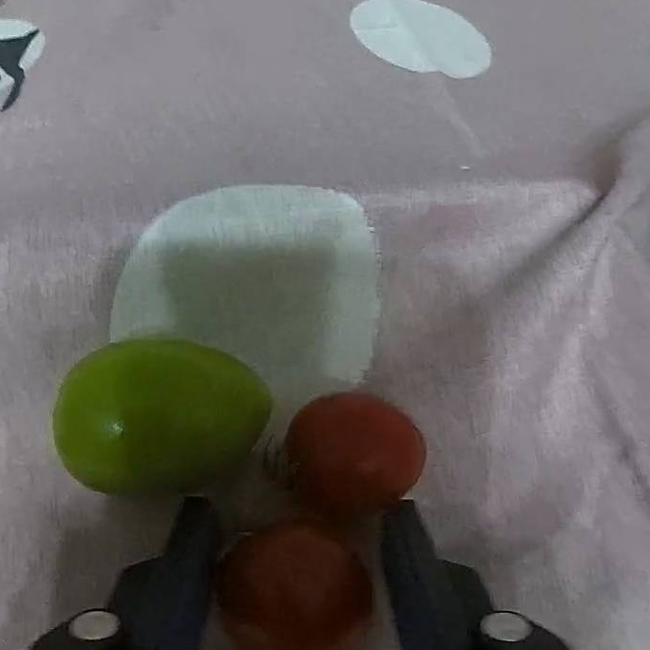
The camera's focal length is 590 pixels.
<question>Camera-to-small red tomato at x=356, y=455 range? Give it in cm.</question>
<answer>11.8</answer>
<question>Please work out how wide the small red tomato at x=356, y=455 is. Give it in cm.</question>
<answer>2.9</answer>
